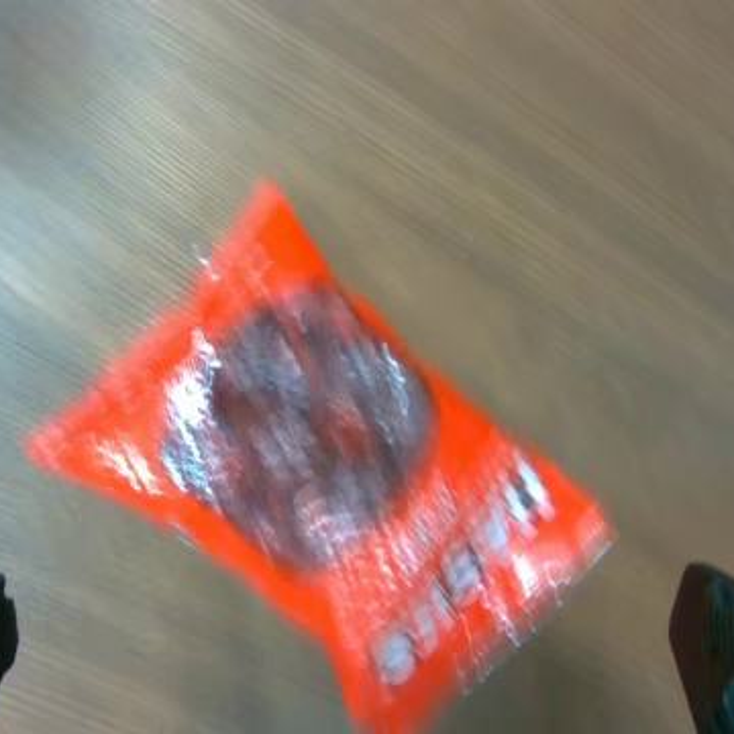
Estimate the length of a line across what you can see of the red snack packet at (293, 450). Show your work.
Actual span ≈ 17.8 cm
Opposite edges: (158, 327), (508, 647)
Span in the image = √((508 - 158)² + (647 - 327)²) = 474 px
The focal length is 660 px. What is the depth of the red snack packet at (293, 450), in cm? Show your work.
Depth = focal length × actual span / span in the image = 660 × 17.8 / 474 = 24.8 cm
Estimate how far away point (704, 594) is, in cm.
8.7
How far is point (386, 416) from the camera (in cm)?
24.3
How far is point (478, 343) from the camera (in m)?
0.252
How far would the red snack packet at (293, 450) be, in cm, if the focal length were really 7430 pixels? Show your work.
Depth = focal length × actual span / span in the image = 7430 × 17.8 / 474 = 279.0 cm
